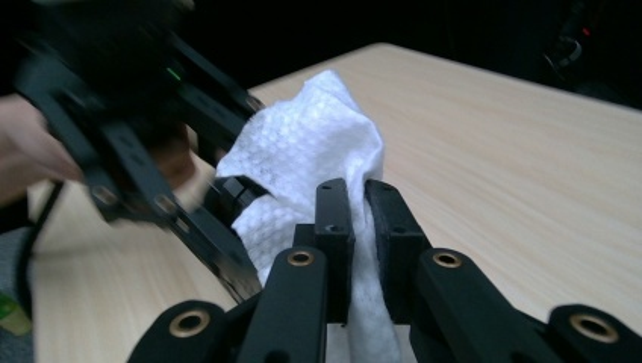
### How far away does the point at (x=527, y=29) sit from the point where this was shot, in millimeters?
about 1353 mm

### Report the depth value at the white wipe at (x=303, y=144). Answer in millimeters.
about 116 mm

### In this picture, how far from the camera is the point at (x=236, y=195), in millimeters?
about 131 mm

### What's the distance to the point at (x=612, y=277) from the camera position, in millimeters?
about 222 mm

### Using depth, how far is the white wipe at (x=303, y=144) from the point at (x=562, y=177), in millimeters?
about 294 mm

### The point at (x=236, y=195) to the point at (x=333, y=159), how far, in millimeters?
about 43 mm

